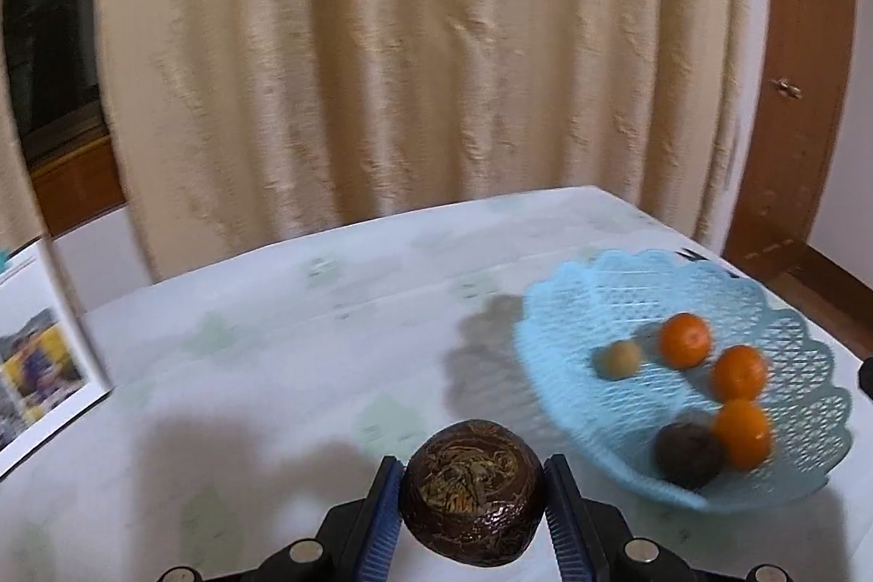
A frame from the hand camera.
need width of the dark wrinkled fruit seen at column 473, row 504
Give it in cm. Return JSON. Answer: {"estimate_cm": 3.7}
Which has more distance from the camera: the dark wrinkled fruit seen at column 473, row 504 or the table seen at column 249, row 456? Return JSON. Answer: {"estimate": "table"}
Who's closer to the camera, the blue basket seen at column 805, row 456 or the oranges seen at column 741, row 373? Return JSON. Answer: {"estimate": "blue basket"}
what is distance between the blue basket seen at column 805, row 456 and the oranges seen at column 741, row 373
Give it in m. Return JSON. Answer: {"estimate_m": 0.071}
